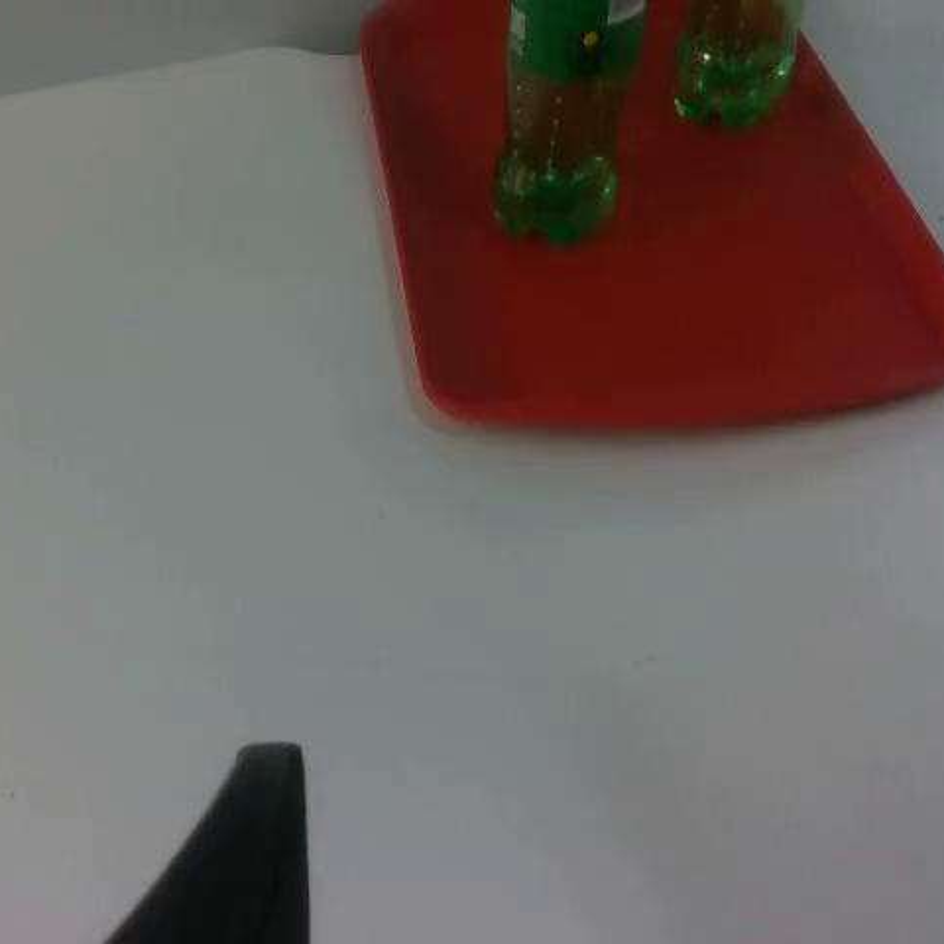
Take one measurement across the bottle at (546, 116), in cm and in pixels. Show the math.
Physical size ≈ 5.2 cm
Endpoints: (507, 113), (619, 124)
Size in the image = sqrt((619 - 507)^2 + (124 - 113)^2) = 113 px
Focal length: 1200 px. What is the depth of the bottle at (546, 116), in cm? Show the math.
Distance = focal length * physical size / size in the image = 1200 * 5.2 / 113 = 55.2 cm
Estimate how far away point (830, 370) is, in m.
0.548
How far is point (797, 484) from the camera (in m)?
0.510
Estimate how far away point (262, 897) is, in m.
0.086
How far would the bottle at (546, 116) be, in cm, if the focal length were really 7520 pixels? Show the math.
Distance = focal length * physical size / size in the image = 7520 * 5.2 / 113 = 346.1 cm
